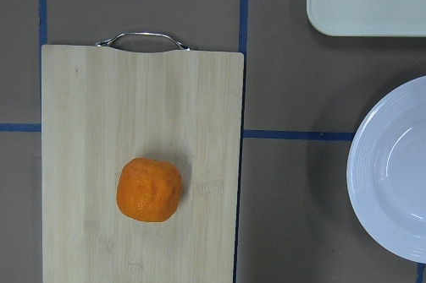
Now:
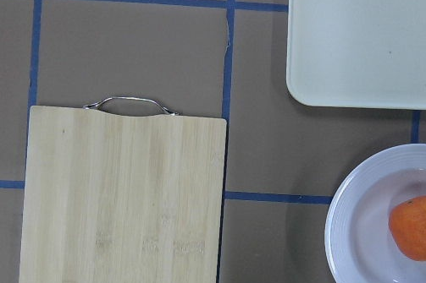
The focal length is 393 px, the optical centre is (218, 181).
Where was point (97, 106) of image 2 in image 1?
[110, 43]
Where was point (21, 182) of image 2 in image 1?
[38, 124]
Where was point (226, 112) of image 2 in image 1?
[243, 45]
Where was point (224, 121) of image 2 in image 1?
[241, 55]
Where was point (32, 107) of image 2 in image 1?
[43, 47]
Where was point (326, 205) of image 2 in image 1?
[348, 142]
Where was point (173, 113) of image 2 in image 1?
[188, 48]
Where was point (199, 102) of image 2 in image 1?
[215, 36]
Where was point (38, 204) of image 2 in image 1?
[56, 146]
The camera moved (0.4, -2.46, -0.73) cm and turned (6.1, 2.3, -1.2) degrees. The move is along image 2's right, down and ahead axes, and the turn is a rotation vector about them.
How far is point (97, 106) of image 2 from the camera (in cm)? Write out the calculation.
In image 1: (110, 43)
Lens distortion: small
Corrected for the turn = (110, 43) rotated by (-6.1, -2.3, 1.2) degrees = (99, 85)
Parallax in y = 85 - 106 = -21 px
Pixels from centre = 85 - 181 = -96 px
Depth = (focal length * move down - pixels from centre * move ahead) / parallax = (393 * (-2.46) - (-96) * (-0.73)) / (-21) = (-966.78 - 70.08) / (-21) = -1036.86 / (-21) = 49.4 cm
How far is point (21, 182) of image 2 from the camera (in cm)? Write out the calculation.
In image 1: (38, 124)
Lens distortion: small
Corrected for the turn = (38, 124) rotated by (-6.1, -2.3, 1.2) degrees = (21, 162)
Parallax in y = 162 - 182 = -20 px
Pixels from centre = 162 - 181 = -19 px
Depth = (focal length * move down - pixels from centre * move ahead) / parallax = (393 * (-2.46) - (-19) * (-0.73)) / (-20) = (-966.78 - 13.87) / (-20) = -980.65 / (-20) = 49.0 cm
